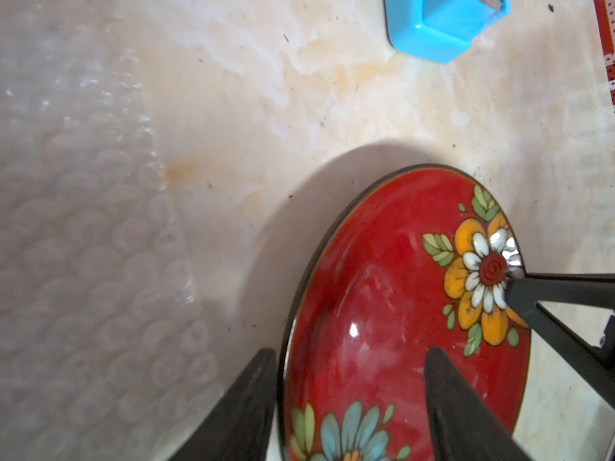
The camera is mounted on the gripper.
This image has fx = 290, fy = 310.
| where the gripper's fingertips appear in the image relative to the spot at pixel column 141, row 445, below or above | Above |
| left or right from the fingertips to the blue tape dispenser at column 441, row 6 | Right |
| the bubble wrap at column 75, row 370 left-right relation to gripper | Left |
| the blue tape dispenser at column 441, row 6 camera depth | 134 millimeters |
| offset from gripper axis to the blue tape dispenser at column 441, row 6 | Right 44 millimeters, then up 102 millimeters |
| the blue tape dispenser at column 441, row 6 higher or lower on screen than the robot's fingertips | Higher |
